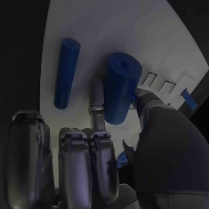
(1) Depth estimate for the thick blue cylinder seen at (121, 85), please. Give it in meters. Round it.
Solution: 0.10 m
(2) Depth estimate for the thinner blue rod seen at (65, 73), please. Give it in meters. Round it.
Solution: 0.08 m
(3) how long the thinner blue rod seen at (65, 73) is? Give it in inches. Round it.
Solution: 2 in
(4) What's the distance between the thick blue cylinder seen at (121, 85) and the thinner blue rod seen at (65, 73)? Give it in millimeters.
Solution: 47 mm
